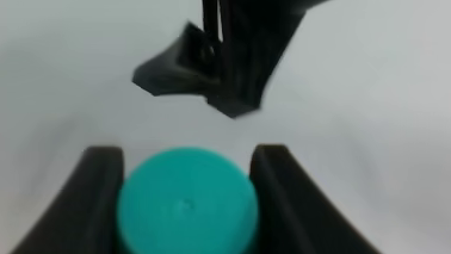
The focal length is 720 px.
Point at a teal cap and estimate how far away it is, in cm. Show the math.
Position in the image: (186, 218)
Edges: (117, 225), (258, 225)
Size in pixels = 258 - 117 = 141 px
Actual size ≈ 1.9 cm
Distance from the camera = focal length × actual size / size in pixels = 720 × 1.9 / 141 = 9.7 cm
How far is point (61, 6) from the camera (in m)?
0.618
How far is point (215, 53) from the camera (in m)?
0.382
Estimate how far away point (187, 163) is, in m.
0.103
